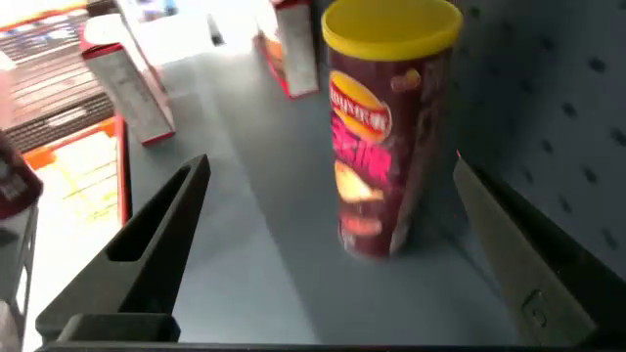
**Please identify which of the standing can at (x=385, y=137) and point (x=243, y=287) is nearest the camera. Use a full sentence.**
Of the standing can at (x=385, y=137) and point (x=243, y=287), the camera is closer to the standing can at (x=385, y=137).

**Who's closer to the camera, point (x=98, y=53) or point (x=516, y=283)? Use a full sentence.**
Between point (x=98, y=53) and point (x=516, y=283), the one more in the foreground is point (x=516, y=283).

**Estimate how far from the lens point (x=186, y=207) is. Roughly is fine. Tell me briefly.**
The distance between the lens and point (x=186, y=207) is 0.10 metres.

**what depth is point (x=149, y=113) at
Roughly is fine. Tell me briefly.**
The camera is separated from point (x=149, y=113) by 0.42 metres.

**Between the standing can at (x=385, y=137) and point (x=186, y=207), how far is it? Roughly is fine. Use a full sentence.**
Point (x=186, y=207) and the standing can at (x=385, y=137) sit about 0.13 metres from each other.

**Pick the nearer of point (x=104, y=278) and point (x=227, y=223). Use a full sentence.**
Between point (x=104, y=278) and point (x=227, y=223), the one closer to the camera is point (x=104, y=278).

